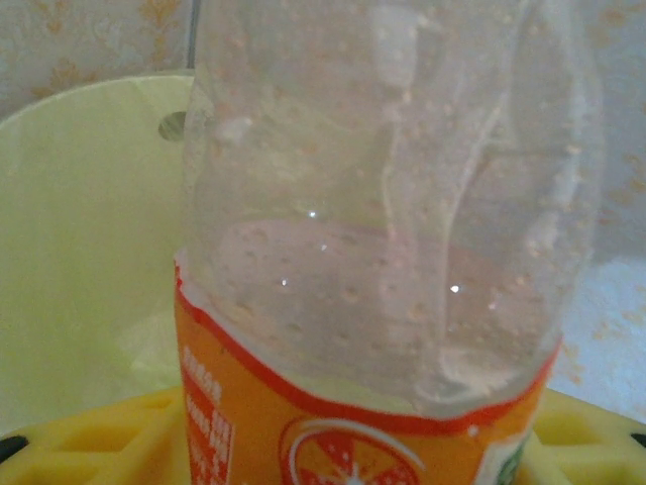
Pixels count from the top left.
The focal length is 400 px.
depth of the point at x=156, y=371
Around 15.3 inches.
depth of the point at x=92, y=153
Around 11.1 inches.
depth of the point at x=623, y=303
Around 10.6 inches.
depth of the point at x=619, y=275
Around 10.2 inches.
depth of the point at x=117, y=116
Around 11.0 inches.
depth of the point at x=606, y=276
Around 10.4 inches.
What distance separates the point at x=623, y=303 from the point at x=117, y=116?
Roughly 14.7 inches in a straight line.
